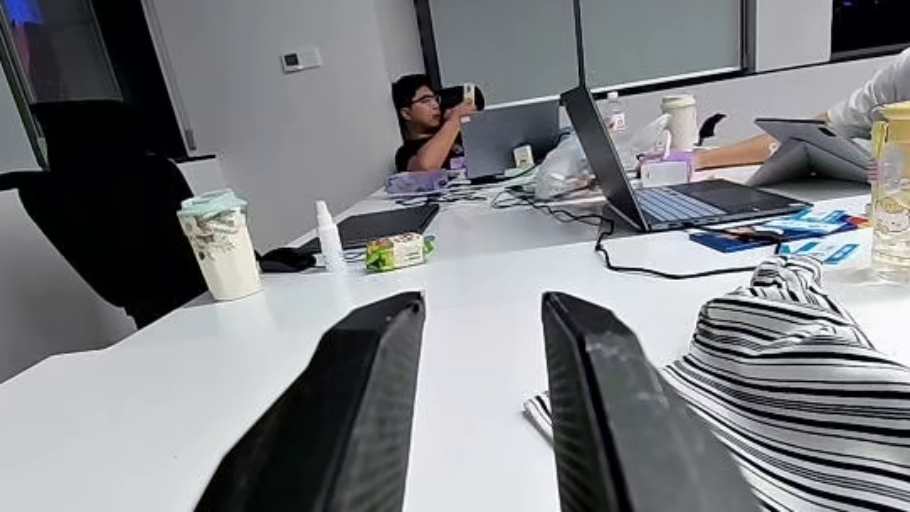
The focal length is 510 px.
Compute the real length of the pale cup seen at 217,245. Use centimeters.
14.6 centimeters
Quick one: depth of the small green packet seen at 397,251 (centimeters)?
76.0 centimeters
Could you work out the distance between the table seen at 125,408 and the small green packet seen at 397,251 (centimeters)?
38.4 centimeters
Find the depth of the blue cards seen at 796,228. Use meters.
0.666 meters
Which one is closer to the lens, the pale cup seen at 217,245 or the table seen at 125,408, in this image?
The table
